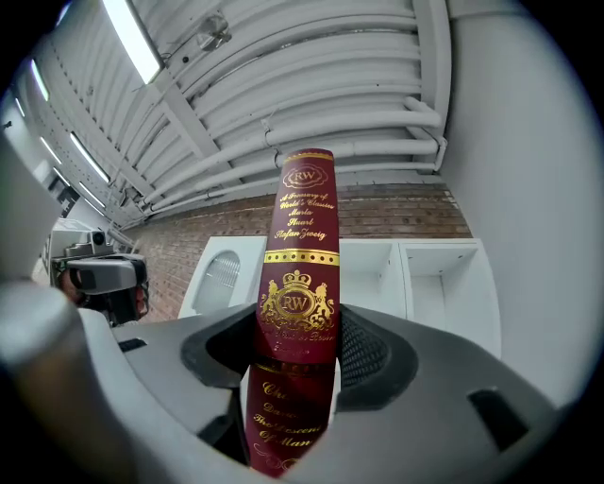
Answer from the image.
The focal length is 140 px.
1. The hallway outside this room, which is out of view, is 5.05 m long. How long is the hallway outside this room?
The hallway outside this room is 5.05 m long.
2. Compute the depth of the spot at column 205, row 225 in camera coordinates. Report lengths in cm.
About 126.5 cm
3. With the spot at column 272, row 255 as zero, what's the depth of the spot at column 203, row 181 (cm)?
About 105.9 cm
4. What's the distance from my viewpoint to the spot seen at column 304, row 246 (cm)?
About 8.3 cm
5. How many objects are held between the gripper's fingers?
There is one object held between the fingers.
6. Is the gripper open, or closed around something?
Closed around an object
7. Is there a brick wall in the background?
Yes, there is.
